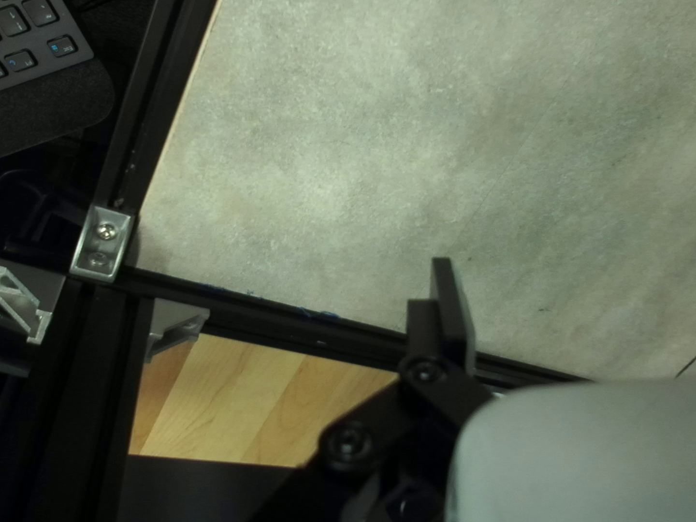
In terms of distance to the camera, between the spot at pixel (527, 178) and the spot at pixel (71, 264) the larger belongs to the spot at pixel (527, 178).
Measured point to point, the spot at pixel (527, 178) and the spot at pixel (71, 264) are 24.7 cm apart.
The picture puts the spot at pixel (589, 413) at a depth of 7.3 cm.
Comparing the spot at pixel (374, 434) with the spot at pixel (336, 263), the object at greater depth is the spot at pixel (336, 263).
